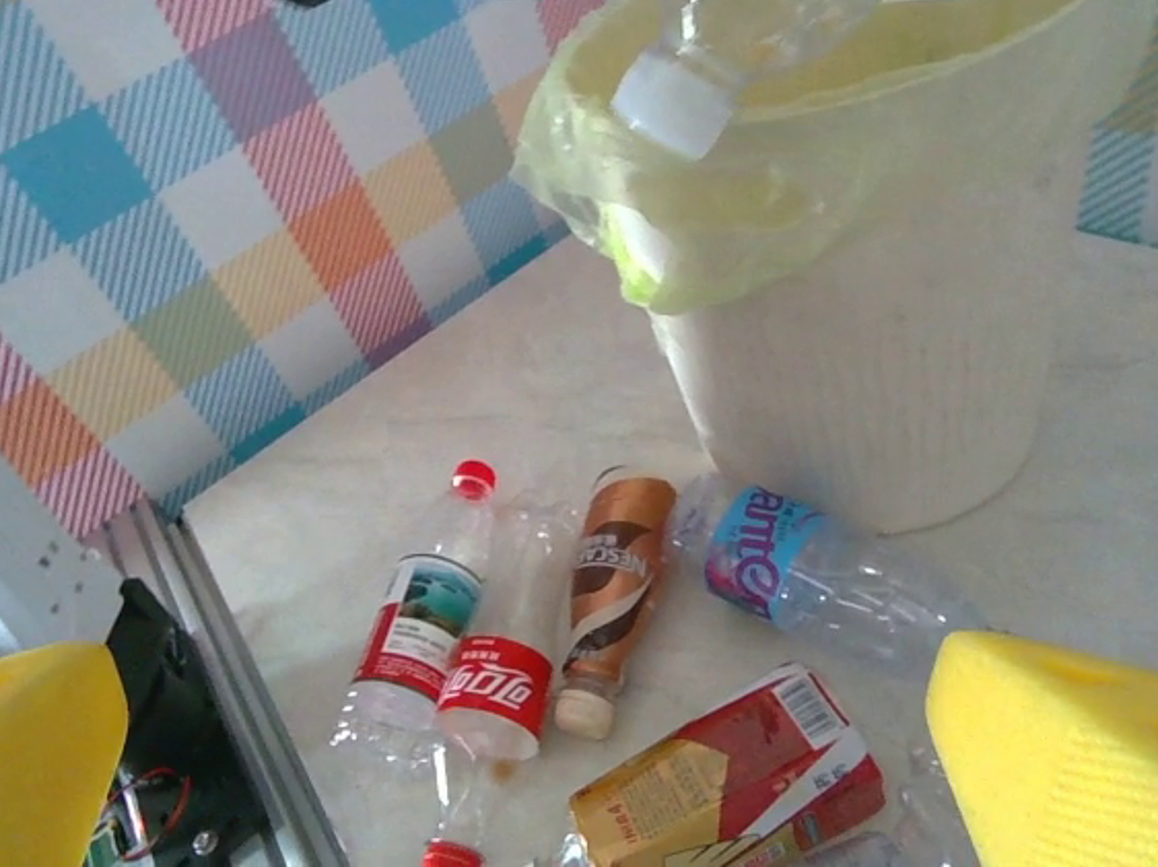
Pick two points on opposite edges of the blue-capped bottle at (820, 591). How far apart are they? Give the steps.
Real size ≈ 6.3 cm
Edges: (803, 635), (846, 528)
Size in the image = √((846 - 803)² + (635 - 528)²) = 115 px
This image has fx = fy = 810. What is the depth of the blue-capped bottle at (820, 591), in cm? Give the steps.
Distance = focal length × real size / size in the image = 810 × 6.3 / 115 = 44.4 cm
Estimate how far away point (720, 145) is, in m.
0.32
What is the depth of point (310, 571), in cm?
65.3
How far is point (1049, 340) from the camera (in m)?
0.44
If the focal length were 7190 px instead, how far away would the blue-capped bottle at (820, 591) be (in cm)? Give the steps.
Distance = focal length × real size / size in the image = 7190 × 6.3 / 115 = 393.9 cm
